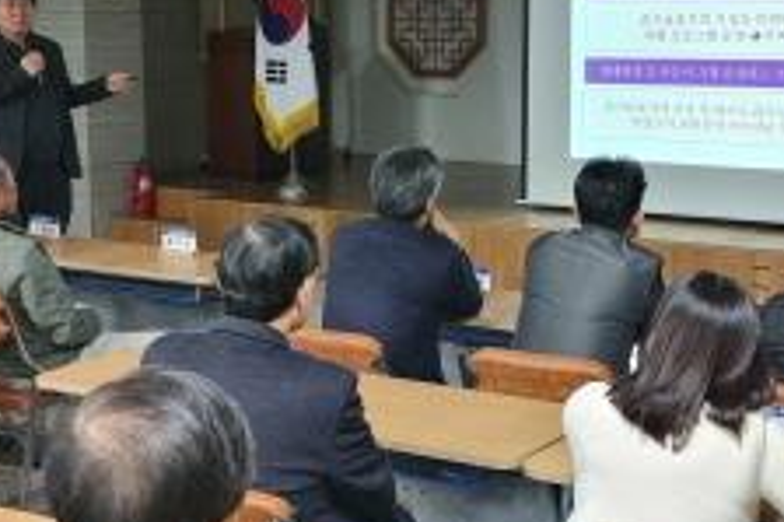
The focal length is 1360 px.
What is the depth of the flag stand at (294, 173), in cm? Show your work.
Edges: (296, 143), (295, 203)
Physical size ≈ 37.3 cm
Size in pixels = √((296 − 295)² + (203 − 143)²) = 60 px
Depth = focal length × physical size / size in pixels = 1360 × 37.3 / 60 = 845.5 cm
